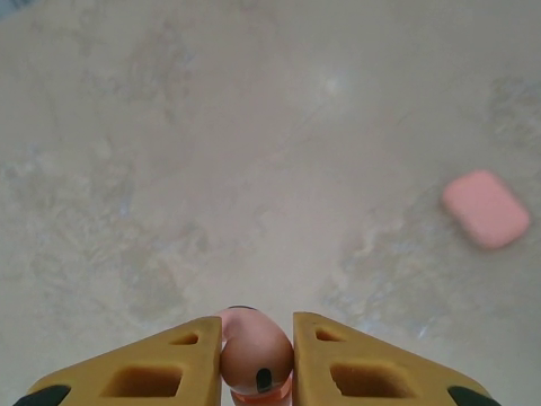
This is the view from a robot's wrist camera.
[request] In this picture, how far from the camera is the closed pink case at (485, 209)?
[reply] roughly 0.336 metres
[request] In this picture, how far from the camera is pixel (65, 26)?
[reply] roughly 0.504 metres
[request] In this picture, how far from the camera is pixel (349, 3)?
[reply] roughly 0.471 metres
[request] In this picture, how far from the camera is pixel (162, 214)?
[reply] roughly 0.384 metres
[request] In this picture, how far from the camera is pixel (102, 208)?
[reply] roughly 0.393 metres
